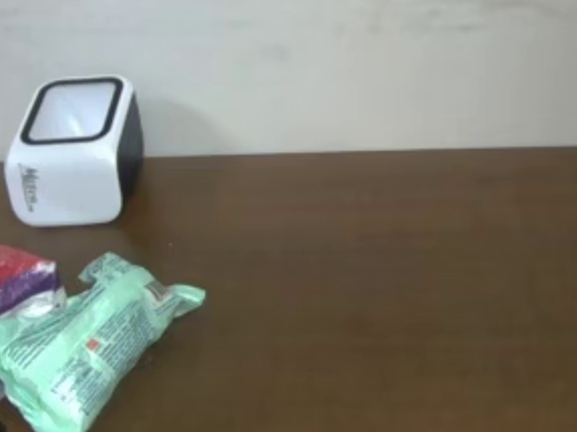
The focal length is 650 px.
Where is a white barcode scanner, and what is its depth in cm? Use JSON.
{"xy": [73, 161], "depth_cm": 50.7}
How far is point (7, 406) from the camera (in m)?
0.354
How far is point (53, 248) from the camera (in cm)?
50.5
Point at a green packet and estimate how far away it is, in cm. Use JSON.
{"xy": [61, 352], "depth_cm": 32.1}
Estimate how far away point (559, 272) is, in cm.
44.1
